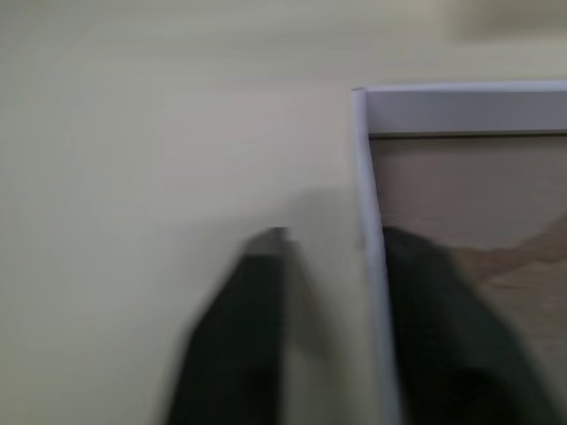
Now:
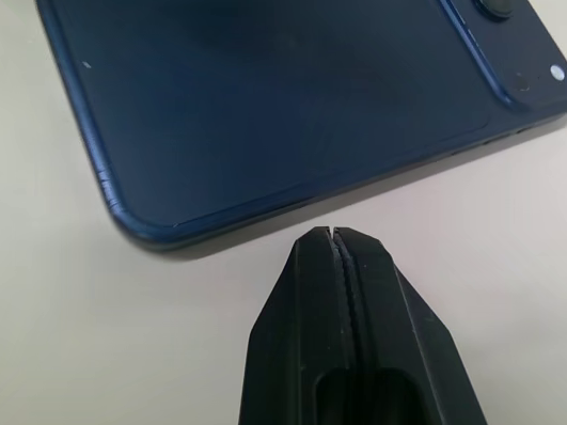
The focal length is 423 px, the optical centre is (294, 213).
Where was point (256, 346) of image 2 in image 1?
on the gripper
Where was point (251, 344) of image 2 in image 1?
on the gripper
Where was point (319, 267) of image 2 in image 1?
on the gripper
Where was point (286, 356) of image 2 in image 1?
on the gripper
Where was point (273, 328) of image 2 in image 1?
on the gripper
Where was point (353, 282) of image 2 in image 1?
on the gripper
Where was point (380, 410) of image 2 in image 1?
on the gripper
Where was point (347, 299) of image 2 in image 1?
on the gripper
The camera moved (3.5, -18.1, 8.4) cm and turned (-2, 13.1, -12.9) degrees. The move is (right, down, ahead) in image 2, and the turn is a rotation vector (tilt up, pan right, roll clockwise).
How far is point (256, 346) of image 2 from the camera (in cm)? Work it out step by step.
Match in image 1: it moves with the camera, so can't triangulate
Depth by eye ≈ 6.4 cm
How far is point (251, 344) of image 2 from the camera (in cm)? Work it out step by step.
Match in image 1: it moves with the camera, so can't triangulate
Depth by eye ≈ 6.5 cm
